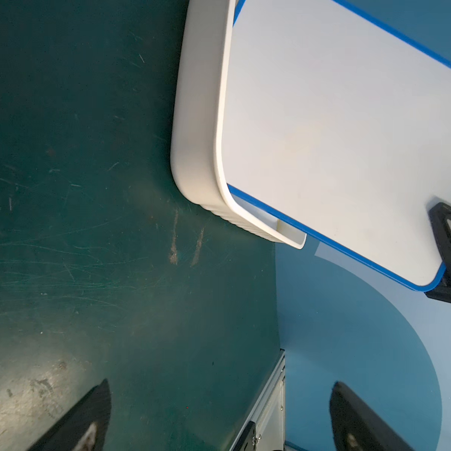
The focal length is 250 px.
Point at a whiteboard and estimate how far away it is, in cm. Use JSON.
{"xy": [363, 132], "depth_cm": 25.0}
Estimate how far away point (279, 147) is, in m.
0.247
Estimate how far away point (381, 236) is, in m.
0.249
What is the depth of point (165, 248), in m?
0.258
